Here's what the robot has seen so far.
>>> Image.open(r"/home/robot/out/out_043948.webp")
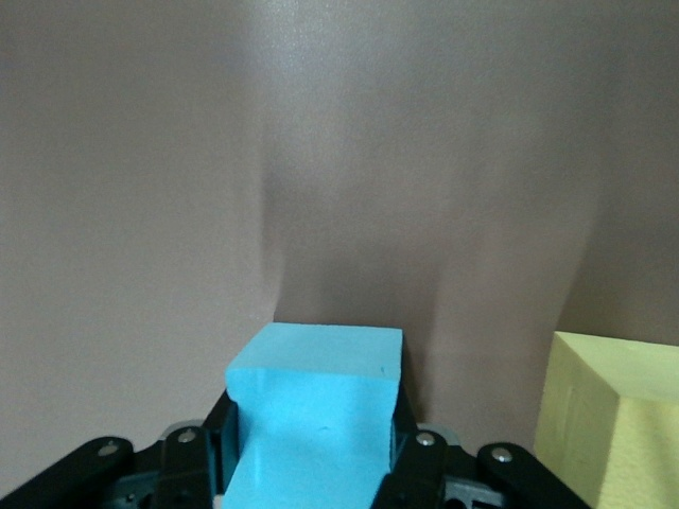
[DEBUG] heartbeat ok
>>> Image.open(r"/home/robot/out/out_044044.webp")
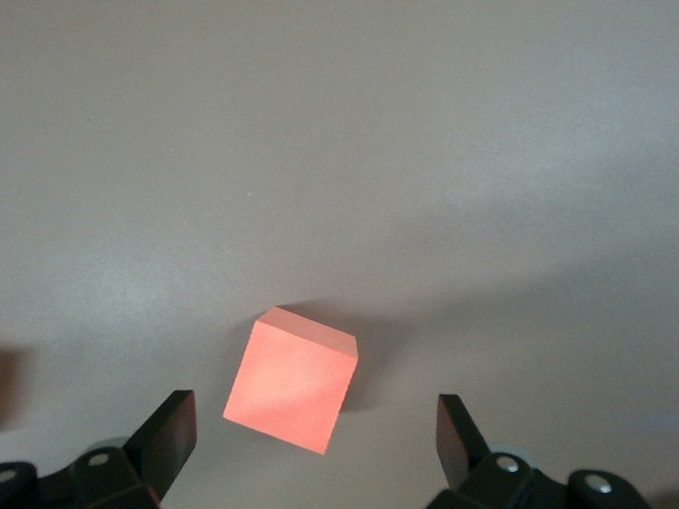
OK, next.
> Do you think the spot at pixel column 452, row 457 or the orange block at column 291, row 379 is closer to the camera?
the spot at pixel column 452, row 457
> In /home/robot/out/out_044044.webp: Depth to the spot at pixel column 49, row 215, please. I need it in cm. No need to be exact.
29 centimeters
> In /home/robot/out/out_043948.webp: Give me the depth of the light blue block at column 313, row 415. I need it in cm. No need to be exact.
13 centimeters
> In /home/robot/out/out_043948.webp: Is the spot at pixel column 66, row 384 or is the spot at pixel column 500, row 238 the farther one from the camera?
the spot at pixel column 66, row 384
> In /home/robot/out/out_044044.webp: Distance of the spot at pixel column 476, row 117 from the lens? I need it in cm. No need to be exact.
29 centimeters
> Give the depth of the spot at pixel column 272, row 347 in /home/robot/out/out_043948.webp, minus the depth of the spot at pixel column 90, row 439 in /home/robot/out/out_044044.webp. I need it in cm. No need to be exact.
-14 centimeters
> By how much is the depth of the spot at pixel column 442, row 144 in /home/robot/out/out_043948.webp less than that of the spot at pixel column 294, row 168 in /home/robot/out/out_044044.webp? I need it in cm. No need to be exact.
12 centimeters
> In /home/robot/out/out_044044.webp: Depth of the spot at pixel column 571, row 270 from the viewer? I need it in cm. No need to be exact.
29 centimeters
